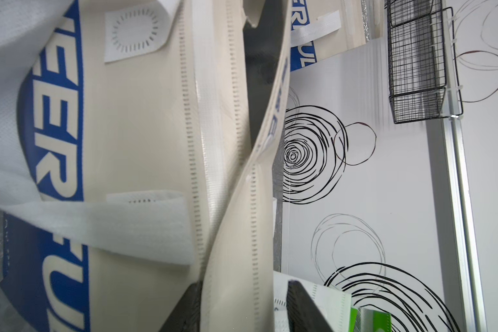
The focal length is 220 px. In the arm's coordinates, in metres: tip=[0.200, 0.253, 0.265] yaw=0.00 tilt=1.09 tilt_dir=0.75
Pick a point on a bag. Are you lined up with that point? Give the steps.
Bag: at (134, 122)
Where the gripper would land if lowered vertically: (247, 291)
Error right in the picture ≈ -0.039 m
Error up in the picture ≈ 0.069 m
Picture right, in the arm's axes = (cos(yaw), sin(yaw)) = (cos(0.00), sin(0.00)) = (1.000, 0.000)
Picture up, in the arm's axes = (-sin(yaw), cos(yaw)) = (0.000, 1.000)
Move = error right * picture right + error up * picture up = -0.039 * (1.000, 0.000) + 0.069 * (0.000, 1.000) = (-0.039, 0.069) m
New position = tip + move = (0.200, 0.253) + (-0.039, 0.069) = (0.161, 0.322) m
Length of the move = sqrt((-0.039)^2 + 0.069^2) = 0.079 m
Lined up (within 0.02 m)? 0.079 >= 0.02, so no
